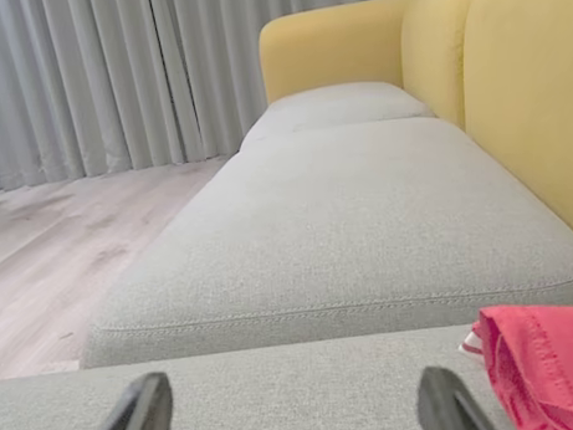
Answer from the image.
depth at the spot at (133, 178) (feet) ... 11.6
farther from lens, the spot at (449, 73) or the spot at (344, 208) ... spot at (449, 73)
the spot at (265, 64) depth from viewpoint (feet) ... 9.6
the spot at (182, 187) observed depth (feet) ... 10.1
